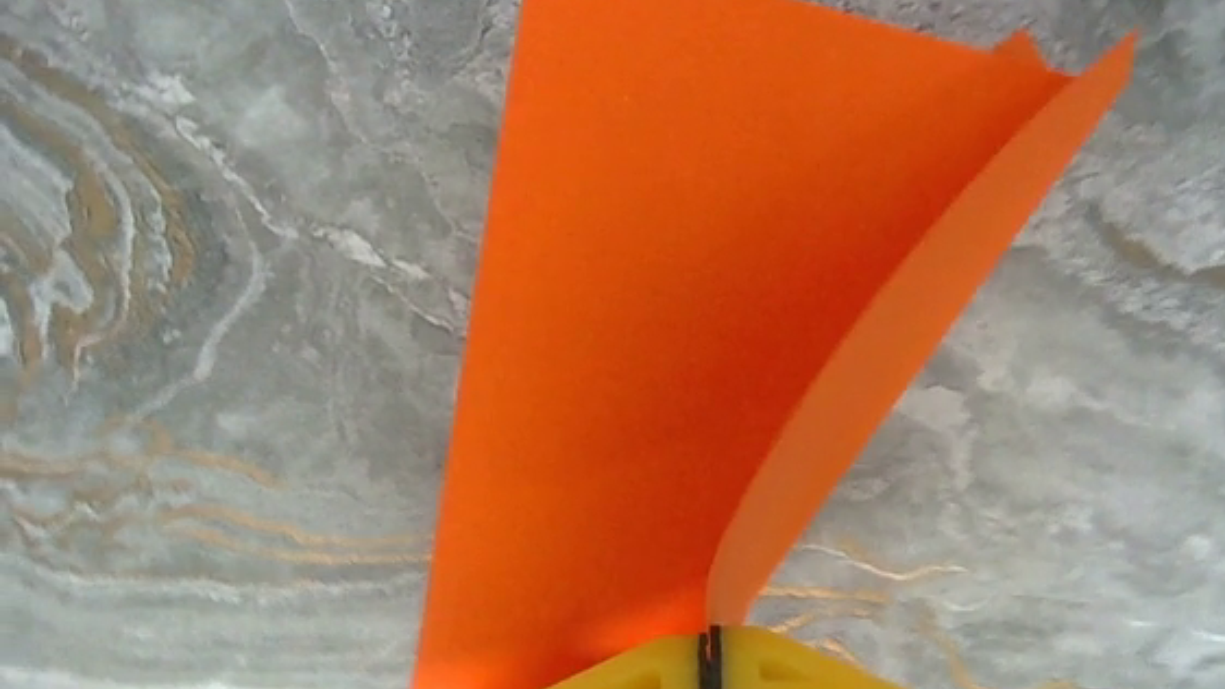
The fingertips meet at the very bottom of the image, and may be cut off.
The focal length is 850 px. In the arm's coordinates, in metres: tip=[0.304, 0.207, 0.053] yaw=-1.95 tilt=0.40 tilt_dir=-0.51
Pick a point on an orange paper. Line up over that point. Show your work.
Orange paper: pixel (757, 197)
Going straight down, the gripper lands at: (695, 581)
Offset right in the image ~ 0.010 m
Offset up in the image ~ 0.057 m
Image right, in the arm's axes = (cos(yaw), sin(yaw)) = (cos(-1.95), sin(-1.95)) = (-0.370, -0.929)
Image up, in the arm's axes = (-sin(yaw), cos(yaw)) = (0.929, -0.370)
Move = offset right * image right + offset up * image up = 0.010 * (-0.370, -0.929) + 0.057 * (0.929, -0.370) = (0.049, -0.030) m
Goal = tip + move = (0.304, 0.207) + (0.049, -0.030) = (0.353, 0.177) m
Distance to move = sqrt(0.049**2 + (-0.030)**2) = 0.057 m
Already lined up (within 0.02 m)? 0.057 >= 0.02, so no
